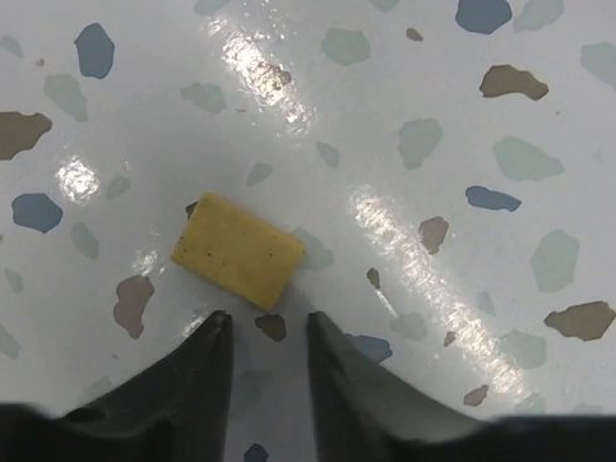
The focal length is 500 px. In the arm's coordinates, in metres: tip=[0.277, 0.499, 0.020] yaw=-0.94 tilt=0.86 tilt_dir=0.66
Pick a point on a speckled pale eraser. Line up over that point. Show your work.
Speckled pale eraser: at (226, 245)
Spot straight below the gripper: (267, 321)
Offset right in the picture ≈ -0.011 m
Offset up in the picture ≈ 0.023 m
Picture right, in the arm's axes = (cos(yaw), sin(yaw)) = (cos(-0.94), sin(-0.94)) = (0.590, -0.808)
Picture up, in the arm's axes = (-sin(yaw), cos(yaw)) = (0.808, 0.590)
Move = offset right * picture right + offset up * picture up = -0.011 * (0.590, -0.808) + 0.023 * (0.808, 0.590) = (0.012, 0.022) m
Goal = tip + move = (0.277, 0.499) + (0.012, 0.022) = (0.289, 0.521) m
Length of the move = sqrt(0.012^2 + 0.022^2) = 0.025 m
Lined up before the move (within 0.02 m)? 0.025 >= 0.02, so no
